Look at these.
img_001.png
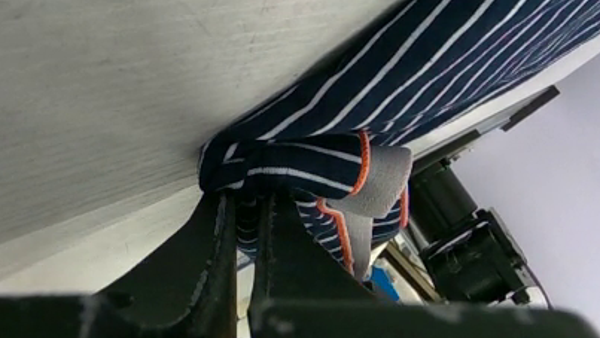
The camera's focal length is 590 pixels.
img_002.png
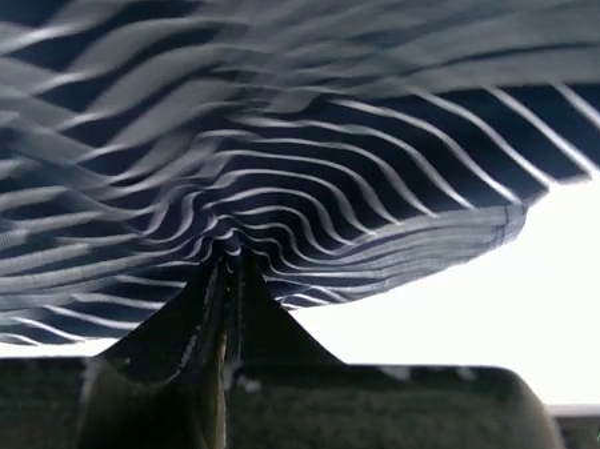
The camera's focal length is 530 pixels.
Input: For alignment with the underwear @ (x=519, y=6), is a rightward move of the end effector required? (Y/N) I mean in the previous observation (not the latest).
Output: Y
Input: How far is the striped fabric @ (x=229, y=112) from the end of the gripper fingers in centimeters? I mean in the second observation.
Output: 6.4 centimeters from the fingertips.
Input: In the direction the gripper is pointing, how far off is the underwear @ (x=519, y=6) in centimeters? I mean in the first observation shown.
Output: Roughly 1.5 centimeters ahead of the tips.
